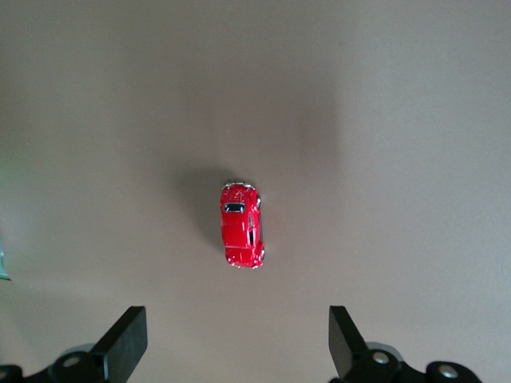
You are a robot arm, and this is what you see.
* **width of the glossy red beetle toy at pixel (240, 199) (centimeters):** 4.7
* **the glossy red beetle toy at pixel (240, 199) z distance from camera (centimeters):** 35.1
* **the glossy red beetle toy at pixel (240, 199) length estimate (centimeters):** 10.6
